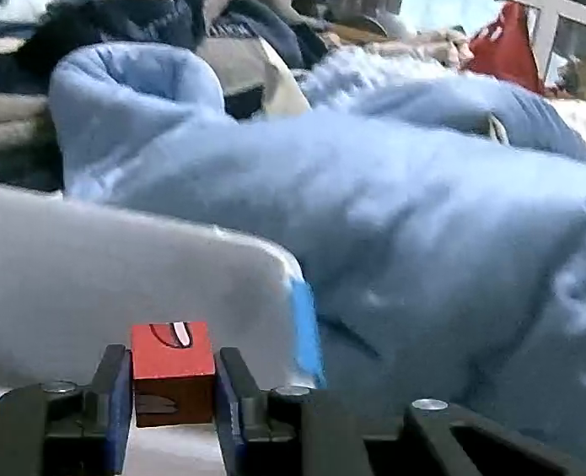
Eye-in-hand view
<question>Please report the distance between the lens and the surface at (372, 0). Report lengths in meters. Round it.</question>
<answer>2.49 m.</answer>
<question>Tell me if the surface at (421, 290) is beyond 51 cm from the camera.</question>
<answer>No.</answer>
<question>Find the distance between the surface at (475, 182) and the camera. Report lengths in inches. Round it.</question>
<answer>15 in.</answer>
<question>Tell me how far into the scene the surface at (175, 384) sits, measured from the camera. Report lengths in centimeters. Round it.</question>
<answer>13 cm.</answer>
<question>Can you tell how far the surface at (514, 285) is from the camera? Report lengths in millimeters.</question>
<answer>357 mm.</answer>
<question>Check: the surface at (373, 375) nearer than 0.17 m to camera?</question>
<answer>No.</answer>
